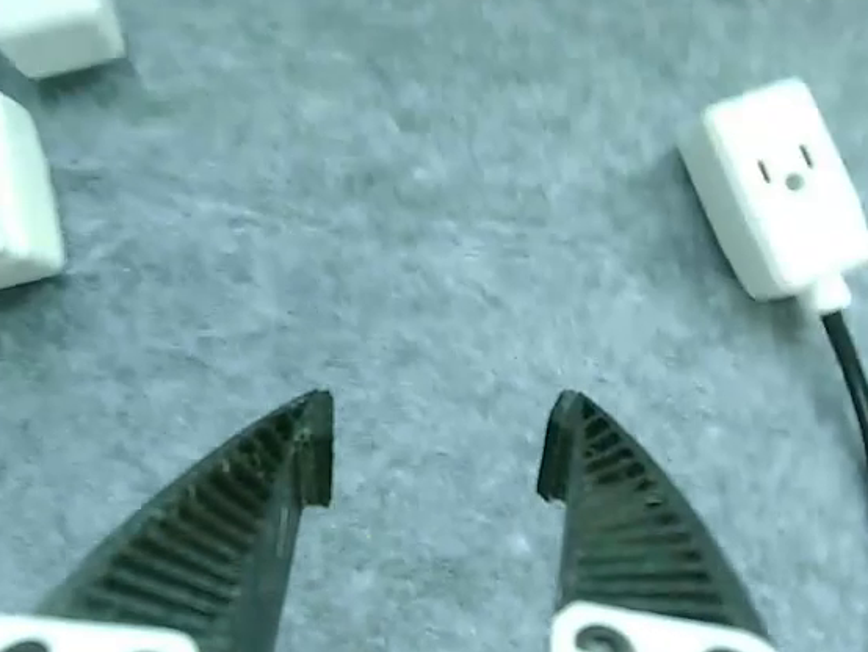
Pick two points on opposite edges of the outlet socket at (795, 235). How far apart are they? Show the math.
Actual size ≈ 5.9 cm
Edge pixels: (733, 97), (831, 313)
Apparent size = sqrt((831 - 733)^2 + (313 - 97)^2) = 237 px
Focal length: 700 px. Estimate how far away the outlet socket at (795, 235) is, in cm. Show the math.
Distance = focal length * actual size / apparent size = 700 * 5.9 / 237 = 17.4 cm
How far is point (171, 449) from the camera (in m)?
0.184
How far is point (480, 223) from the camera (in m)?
0.192
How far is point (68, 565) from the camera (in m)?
0.182
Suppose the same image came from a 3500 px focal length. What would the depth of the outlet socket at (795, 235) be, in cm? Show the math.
Distance = focal length * actual size / apparent size = 3500 * 5.9 / 237 = 87.1 cm
